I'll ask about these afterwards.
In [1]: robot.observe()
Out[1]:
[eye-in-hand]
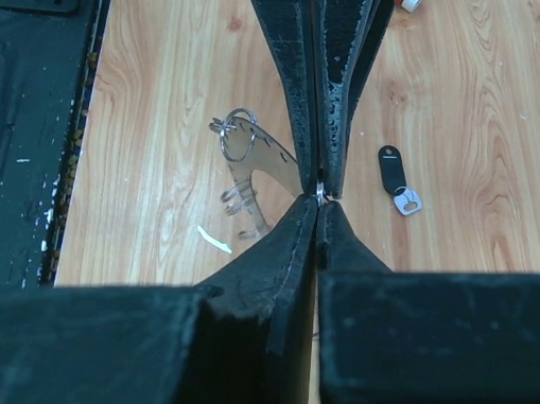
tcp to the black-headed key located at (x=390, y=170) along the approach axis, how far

About 0.169 m

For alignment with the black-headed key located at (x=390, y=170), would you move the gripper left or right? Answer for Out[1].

Right

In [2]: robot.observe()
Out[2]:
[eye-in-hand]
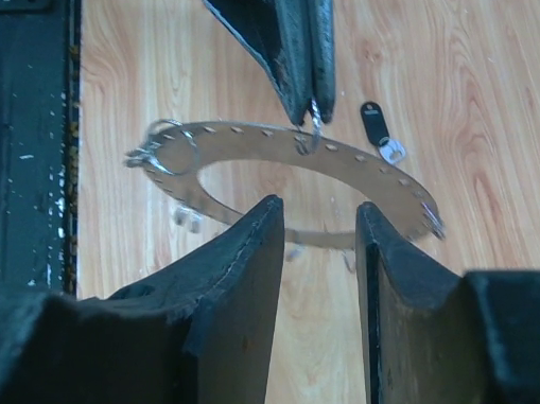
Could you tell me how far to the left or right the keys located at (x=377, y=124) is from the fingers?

Right 0.044 m

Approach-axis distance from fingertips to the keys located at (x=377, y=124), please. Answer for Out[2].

About 0.220 m

